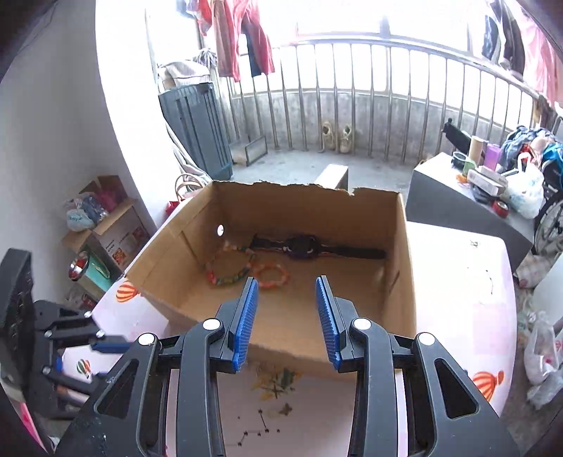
The nearer to the camera, of the point at (182,216) and the point at (210,95), is the point at (182,216).
Looking at the point at (273,130) and the point at (228,190), what sits nearer the lens is the point at (228,190).
The camera's distance to the point at (172,232) comes out to thirty centimetres.
Going straight from the point at (182,216) to the point at (273,130) covers two hundred six centimetres.
In this image, the depth of the point at (359,344) is roughly seven centimetres.
